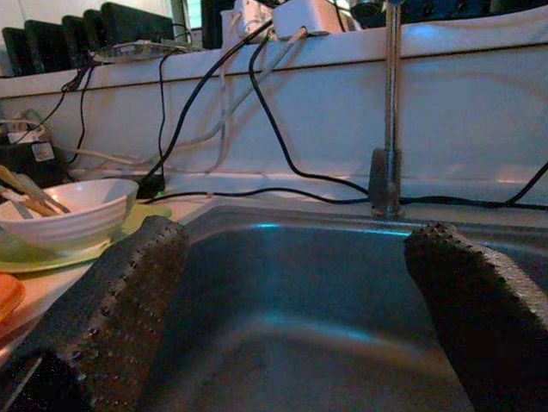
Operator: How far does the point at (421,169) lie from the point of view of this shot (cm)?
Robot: 48.1 centimetres.
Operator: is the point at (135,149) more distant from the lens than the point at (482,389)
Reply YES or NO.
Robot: YES.
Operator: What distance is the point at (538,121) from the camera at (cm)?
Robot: 40.4 centimetres.
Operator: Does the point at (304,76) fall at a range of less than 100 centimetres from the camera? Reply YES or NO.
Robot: YES.
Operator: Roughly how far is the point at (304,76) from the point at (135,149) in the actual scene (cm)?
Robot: 36.1 centimetres.
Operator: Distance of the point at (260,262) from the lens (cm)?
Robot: 48.8 centimetres.
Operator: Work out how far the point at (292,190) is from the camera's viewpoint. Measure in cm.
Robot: 54.8 centimetres.
